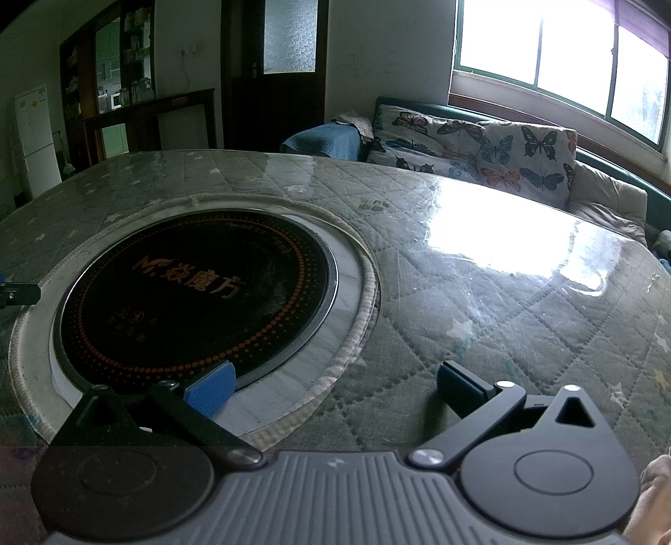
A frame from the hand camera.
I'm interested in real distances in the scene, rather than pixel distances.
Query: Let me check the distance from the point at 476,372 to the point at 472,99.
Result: 2.16 metres
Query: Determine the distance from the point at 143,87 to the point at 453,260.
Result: 2.93 metres
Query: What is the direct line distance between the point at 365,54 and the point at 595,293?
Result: 1.94 metres
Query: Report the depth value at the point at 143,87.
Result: 1.85 metres
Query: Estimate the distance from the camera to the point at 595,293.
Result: 0.22 metres
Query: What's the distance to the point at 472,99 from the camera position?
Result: 1.65 metres
